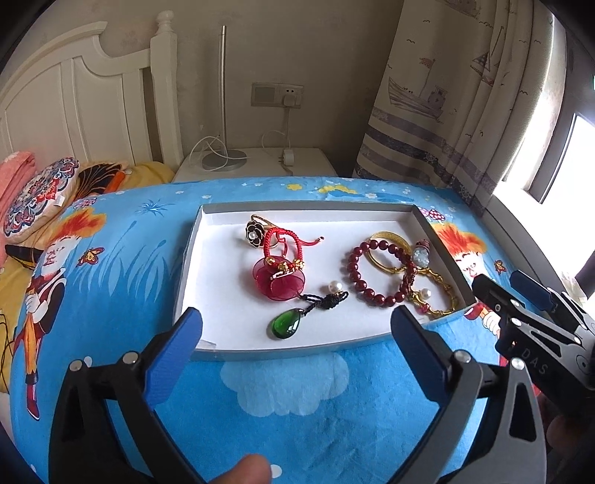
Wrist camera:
Question: Of the spot at pixel (361,404) and the spot at pixel (147,271), which is a longer way from the camera? Return JSON.
Answer: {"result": "spot at pixel (147,271)"}

Question: At what distance from the camera does the shallow grey tray located at (328,248) appear, in m? Return JSON.
Answer: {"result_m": 0.259}

Question: What's the depth to the spot at pixel (134,314), in m? Return JSON.
Answer: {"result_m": 0.175}

Question: How much greater is the camera distance to the green teardrop pendant located at (285,324) than to the blue cartoon bedsheet located at (298,402), in m? Return JSON.
Answer: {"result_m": 0.038}

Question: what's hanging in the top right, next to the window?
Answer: a light patterned curtain

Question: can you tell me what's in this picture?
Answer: a shallow tray of bracelets, a green pendant and other jewelry sits on a blue cartoon-print bed, with a gripper's jaws in front and a headboard, bedside table and curtain behind.

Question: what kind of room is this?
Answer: a bedroom

